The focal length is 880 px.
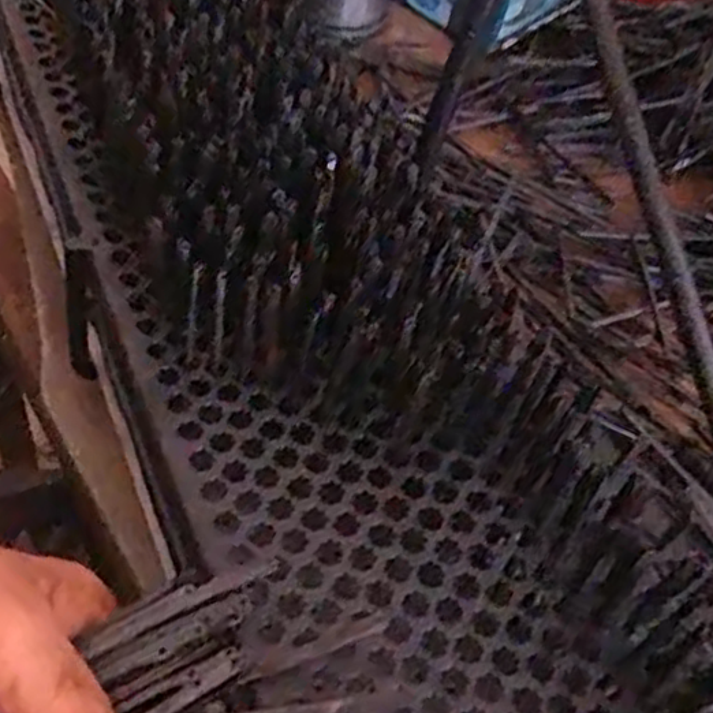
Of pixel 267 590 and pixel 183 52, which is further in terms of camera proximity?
pixel 183 52

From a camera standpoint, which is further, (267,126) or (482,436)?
(267,126)

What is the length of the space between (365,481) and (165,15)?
22.1 centimetres

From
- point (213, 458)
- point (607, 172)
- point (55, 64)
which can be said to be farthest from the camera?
point (607, 172)

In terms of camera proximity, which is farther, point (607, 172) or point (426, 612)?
point (607, 172)

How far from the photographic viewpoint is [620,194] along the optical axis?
53.5 centimetres

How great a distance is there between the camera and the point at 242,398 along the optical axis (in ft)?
0.989

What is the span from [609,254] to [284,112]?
22.4 cm

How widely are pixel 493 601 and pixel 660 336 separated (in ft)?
0.812

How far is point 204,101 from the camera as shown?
0.340 meters

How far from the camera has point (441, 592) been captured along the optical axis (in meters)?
0.267

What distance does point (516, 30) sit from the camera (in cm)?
61.3

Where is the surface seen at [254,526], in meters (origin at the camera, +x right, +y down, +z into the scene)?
(-0.032, 0.053, 0.270)

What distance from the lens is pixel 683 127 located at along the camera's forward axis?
571mm

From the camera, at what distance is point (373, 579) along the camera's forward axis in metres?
0.266

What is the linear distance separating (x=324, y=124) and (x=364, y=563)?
0.564ft

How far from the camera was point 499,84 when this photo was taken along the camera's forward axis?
58.3 cm

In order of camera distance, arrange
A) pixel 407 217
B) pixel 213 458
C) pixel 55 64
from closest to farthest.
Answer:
1. pixel 213 458
2. pixel 407 217
3. pixel 55 64

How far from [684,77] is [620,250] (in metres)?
0.201

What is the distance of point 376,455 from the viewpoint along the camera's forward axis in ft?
0.965

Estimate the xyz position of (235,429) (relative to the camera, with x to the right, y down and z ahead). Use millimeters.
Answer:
(-41, 24, 293)

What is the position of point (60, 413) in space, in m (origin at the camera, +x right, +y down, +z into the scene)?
(-0.131, 0.025, 0.382)

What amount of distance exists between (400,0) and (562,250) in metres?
0.263
